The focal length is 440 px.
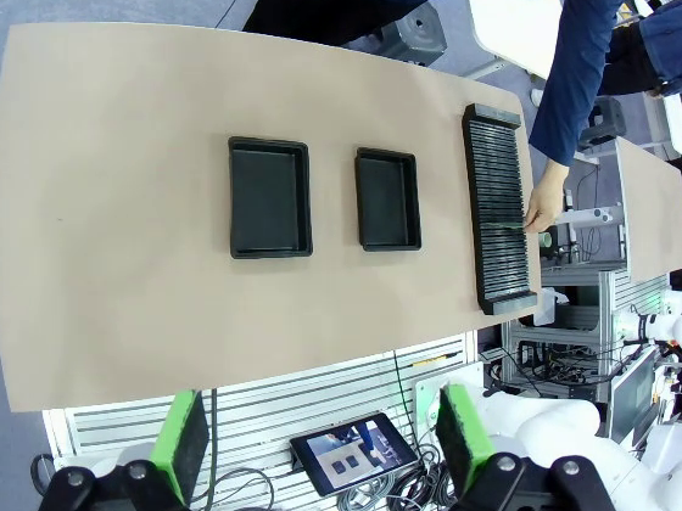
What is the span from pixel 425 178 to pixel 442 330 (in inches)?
12.67

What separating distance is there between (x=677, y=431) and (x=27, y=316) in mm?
2483

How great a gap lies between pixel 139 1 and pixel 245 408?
1.50 meters

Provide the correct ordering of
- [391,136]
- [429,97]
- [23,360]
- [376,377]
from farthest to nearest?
[376,377] → [429,97] → [391,136] → [23,360]

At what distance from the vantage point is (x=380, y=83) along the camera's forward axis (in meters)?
0.84

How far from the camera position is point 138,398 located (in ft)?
1.92

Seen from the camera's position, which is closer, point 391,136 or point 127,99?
point 127,99

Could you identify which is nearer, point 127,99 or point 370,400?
point 127,99

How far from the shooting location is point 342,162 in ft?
2.59

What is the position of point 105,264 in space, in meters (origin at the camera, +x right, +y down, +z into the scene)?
(-0.338, 0.012, 0.571)

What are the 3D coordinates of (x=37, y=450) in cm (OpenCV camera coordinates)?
(-103.8, 67.2, 114.5)

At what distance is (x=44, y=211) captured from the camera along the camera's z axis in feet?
1.72

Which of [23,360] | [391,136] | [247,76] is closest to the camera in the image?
[23,360]

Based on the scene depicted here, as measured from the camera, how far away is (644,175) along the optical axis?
1662 mm

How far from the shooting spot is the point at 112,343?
22.46 inches

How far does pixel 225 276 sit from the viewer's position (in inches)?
26.34

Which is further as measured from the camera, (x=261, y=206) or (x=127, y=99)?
(x=261, y=206)

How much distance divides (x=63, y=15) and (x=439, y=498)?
2.02 m

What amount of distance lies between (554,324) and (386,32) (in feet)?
5.50

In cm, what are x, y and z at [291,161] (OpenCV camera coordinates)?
(-8.3, -16.1, 73.3)

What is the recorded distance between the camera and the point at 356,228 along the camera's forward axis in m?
0.80

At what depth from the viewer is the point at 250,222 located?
0.69 meters

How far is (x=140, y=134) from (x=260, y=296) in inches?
12.55
